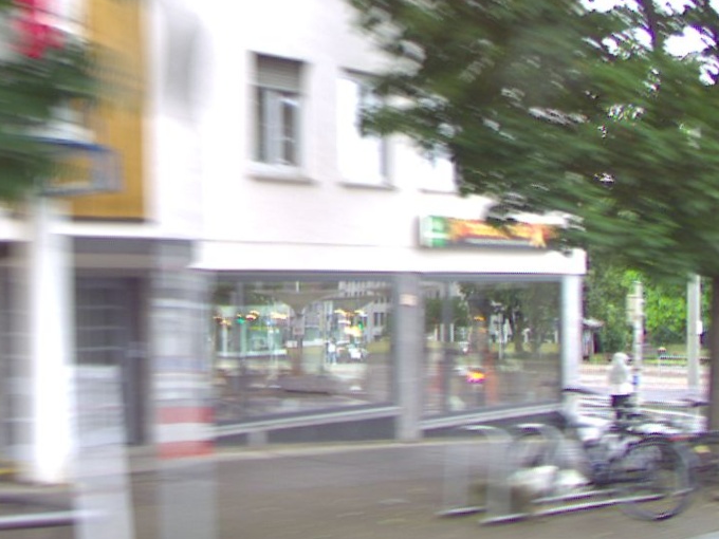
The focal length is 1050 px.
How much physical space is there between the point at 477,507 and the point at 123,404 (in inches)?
226

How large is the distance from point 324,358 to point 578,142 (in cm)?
1562

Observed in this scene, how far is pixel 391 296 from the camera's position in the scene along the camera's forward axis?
1767 cm

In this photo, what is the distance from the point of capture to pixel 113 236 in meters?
11.6

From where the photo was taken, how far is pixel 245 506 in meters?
9.25

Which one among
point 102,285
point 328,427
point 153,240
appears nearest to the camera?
point 153,240

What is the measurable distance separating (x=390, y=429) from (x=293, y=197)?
4.13 meters

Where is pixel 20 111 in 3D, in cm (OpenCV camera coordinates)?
(-157, -73, 479)

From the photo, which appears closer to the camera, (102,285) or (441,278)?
(102,285)

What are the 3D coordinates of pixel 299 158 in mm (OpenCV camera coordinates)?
(-924, -1610, 16245)

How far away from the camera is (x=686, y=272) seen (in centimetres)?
1316

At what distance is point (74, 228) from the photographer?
12812mm

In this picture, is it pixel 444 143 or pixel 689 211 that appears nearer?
pixel 444 143

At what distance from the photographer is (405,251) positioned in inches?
703

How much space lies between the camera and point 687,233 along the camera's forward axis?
1160cm

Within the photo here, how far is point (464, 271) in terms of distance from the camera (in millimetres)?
18989

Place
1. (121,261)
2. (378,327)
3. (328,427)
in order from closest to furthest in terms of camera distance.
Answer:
(121,261) → (328,427) → (378,327)

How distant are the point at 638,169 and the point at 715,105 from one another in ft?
4.87

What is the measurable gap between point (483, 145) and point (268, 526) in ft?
16.9

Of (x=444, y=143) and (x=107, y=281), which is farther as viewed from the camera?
(x=107, y=281)

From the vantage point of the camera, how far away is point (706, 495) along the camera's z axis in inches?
469

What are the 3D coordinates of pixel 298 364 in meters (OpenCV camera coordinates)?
(-1.41, 2.12, 24.85)

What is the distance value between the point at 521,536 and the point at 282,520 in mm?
1845
